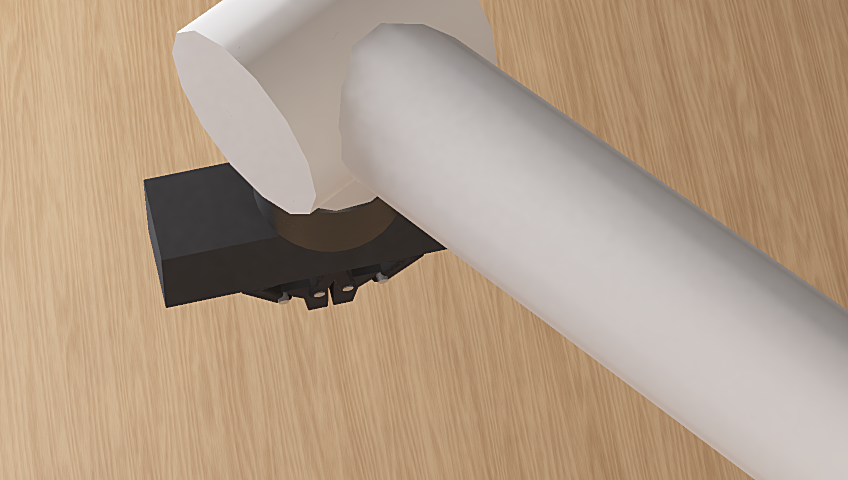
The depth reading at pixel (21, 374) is 5.5 ft.
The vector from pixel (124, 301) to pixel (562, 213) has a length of 2.5 ft.
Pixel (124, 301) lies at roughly 5.6 ft from the camera.
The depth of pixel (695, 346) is 3.1 ft.
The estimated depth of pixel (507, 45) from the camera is 5.9 ft.
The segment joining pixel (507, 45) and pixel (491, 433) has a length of 0.8 ft.
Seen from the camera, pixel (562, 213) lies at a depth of 3.2 ft.
